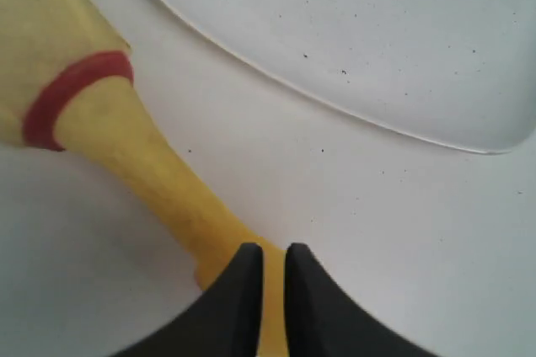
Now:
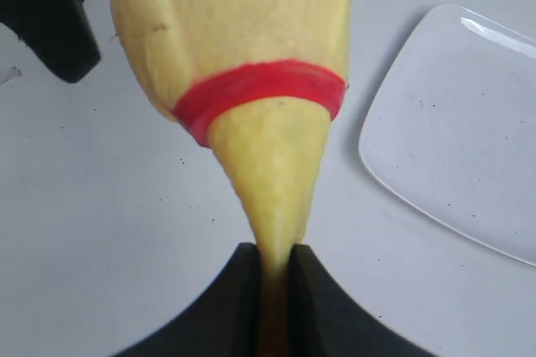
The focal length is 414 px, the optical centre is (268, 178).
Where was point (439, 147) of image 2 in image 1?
out of view
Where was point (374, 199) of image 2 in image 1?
[189, 52]
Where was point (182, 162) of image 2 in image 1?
out of view
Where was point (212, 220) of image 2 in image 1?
out of view
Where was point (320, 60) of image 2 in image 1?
moved
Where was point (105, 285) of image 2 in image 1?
out of view
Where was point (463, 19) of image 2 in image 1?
out of view
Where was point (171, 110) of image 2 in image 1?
moved
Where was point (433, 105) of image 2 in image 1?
out of view
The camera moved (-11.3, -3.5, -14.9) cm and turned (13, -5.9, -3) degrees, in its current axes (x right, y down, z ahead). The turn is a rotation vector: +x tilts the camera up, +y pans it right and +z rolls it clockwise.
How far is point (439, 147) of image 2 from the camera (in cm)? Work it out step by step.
Match in image 1: out of view, so can't triangulate
Depth by eye ≈ 40.0 cm
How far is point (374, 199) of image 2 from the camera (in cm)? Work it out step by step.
Match in image 1: (189, 52)
Lens distortion: small
Without the rotation = (189, 52) rotated by (-13, 5.9, 3) degrees = (239, 148)
Shift in x = 239 − 374 = -135 px
Pixels from centre = 239 − 268 = -29 px
Depth = (focal length × move right − pixels from centre × move ahead) ÷ shift = (414 × (-11.3) − (-29) × (-14.9)) ÷ (-135) = (-4678.2 − 432.1) ÷ (-135) = -5110.3 ÷ (-135) = 37.9 cm
